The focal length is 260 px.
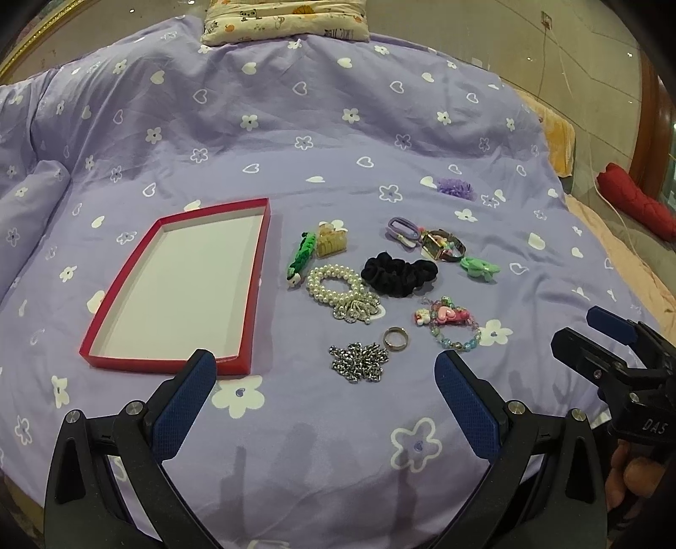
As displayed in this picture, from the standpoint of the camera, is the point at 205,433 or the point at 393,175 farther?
the point at 393,175

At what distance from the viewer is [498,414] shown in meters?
0.060

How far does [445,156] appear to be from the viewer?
577 millimetres

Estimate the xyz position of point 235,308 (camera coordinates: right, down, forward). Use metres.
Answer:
(-0.096, 0.032, 0.266)

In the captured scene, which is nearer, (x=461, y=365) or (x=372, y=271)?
(x=461, y=365)

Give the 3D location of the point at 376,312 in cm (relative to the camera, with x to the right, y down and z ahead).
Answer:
(5.1, 3.5, 26.1)

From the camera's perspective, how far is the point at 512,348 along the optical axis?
0.202 metres

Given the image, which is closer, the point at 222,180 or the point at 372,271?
the point at 372,271

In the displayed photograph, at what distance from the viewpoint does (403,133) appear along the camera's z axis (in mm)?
558

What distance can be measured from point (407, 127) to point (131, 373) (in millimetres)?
709

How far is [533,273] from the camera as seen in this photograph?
28.2 centimetres

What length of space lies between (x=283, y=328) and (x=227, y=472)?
0.143 metres

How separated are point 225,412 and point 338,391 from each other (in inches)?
3.56

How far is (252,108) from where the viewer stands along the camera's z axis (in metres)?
0.506

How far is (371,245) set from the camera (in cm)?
34.8

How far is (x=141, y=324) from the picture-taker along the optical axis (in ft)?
0.822

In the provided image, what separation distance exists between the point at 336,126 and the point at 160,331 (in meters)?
0.572

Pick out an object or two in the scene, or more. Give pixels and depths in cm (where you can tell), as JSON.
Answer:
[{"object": "red cushion", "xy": [634, 202]}, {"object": "orange towel", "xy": [560, 139]}, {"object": "purple fabric flower", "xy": [454, 186], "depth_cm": 44.1}, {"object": "patterned pillow", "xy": [287, 21]}, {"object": "shallow red box", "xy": [253, 278], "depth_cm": 26.4}, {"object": "pearl bracelet", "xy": [333, 287]}]
